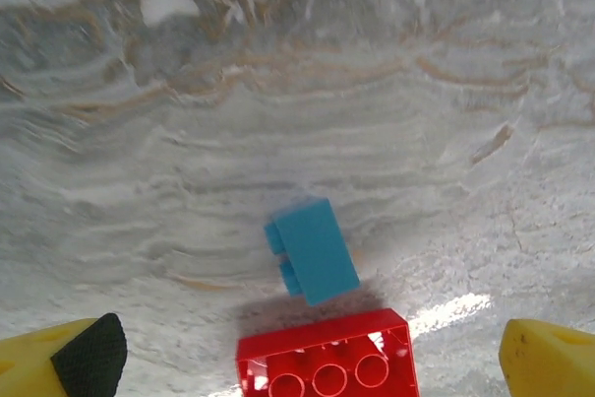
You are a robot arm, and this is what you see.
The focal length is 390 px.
Input: What is the forward (approach-axis) distance from the jaw tips to the red brick seen at (327,382)? Round it.
Output: About 0.03 meters along the axis.
Input: What is the forward (approach-axis) distance from the jaw tips to the small blue brick seen at (313,251)? Round it.
Output: About 0.04 meters along the axis.
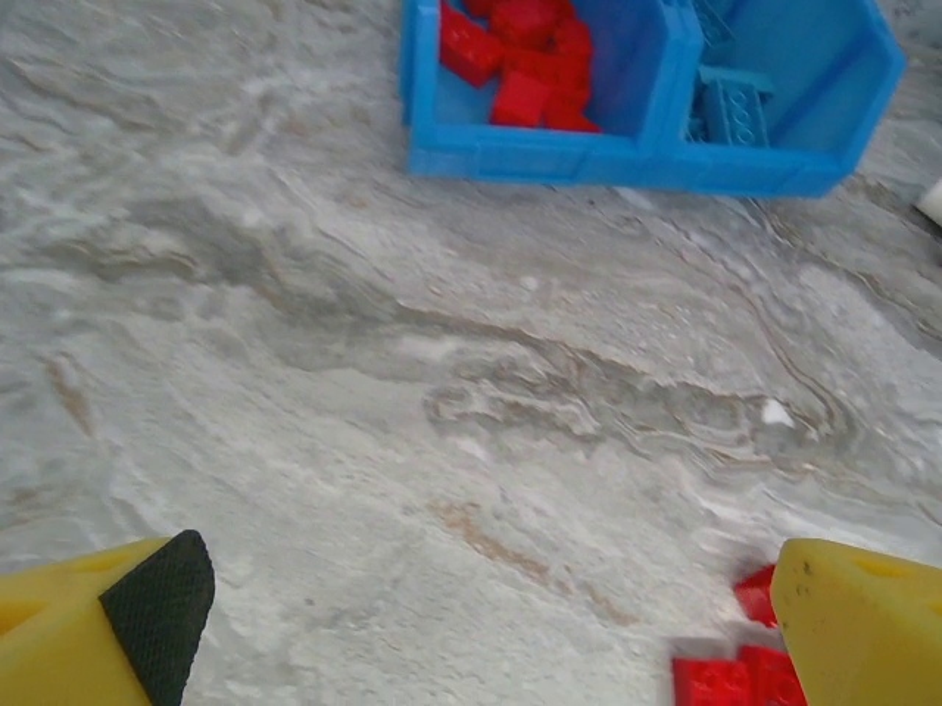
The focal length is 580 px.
Input: What is the forward (approach-axis) distance from the jaw tips to the bin seen at (589,159)? Round it.
Output: About 0.31 meters along the axis.
